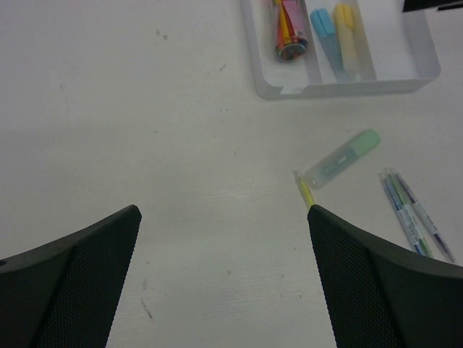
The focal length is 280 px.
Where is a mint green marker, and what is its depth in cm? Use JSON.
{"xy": [352, 150], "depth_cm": 37.6}
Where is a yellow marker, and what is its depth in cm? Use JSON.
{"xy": [343, 16], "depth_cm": 40.1}
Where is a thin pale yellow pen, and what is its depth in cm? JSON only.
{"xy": [301, 183], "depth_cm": 36.1}
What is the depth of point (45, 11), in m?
0.35
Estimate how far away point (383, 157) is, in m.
0.39
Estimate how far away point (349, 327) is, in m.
0.09
